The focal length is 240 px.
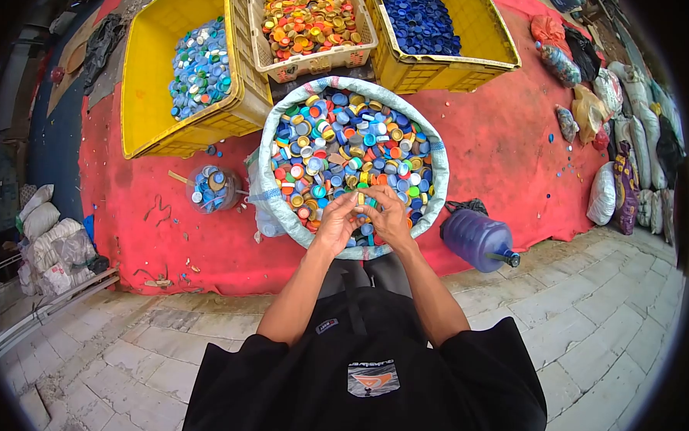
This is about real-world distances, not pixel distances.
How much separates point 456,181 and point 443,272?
518mm

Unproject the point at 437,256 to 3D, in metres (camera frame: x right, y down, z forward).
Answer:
(0.531, 0.230, 1.259)

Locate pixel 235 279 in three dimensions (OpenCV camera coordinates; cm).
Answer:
(-67.6, 40.3, 132.9)

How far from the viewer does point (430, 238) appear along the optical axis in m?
1.283

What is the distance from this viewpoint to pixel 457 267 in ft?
3.931

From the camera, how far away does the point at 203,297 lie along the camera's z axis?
125.5 centimetres

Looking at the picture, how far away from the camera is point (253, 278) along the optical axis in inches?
52.80

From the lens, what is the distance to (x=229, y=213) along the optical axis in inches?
49.69

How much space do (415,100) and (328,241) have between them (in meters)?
1.079

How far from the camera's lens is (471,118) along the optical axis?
1.158m

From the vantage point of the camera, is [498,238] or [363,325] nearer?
[363,325]

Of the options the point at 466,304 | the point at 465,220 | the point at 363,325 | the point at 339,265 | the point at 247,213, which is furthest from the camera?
the point at 247,213

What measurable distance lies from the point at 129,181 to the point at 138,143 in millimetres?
1069

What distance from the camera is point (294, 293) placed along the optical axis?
1.278ft

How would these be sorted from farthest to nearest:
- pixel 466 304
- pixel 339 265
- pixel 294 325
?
1. pixel 466 304
2. pixel 339 265
3. pixel 294 325

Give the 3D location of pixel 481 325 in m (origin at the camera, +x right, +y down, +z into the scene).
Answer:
(0.519, 0.407, 0.709)

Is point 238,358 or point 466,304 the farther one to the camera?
point 466,304

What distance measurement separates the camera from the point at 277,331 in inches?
13.88

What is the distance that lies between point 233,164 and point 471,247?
1276mm

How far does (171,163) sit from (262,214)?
897 mm

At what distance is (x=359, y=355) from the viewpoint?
0.309 meters

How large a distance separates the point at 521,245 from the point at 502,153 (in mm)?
650

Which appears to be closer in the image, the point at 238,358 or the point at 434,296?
the point at 238,358
